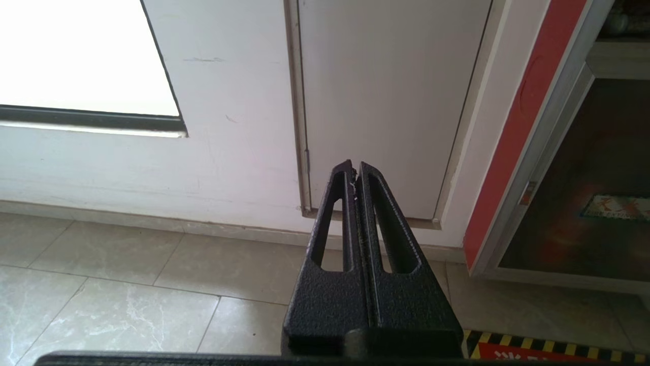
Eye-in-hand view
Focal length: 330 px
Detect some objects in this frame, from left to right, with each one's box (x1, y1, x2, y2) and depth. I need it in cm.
black framed window: [0, 0, 186, 133]; 116.6 cm
white door: [299, 0, 490, 220]; 99.3 cm
red floor warning sign: [465, 330, 650, 364]; 114.5 cm

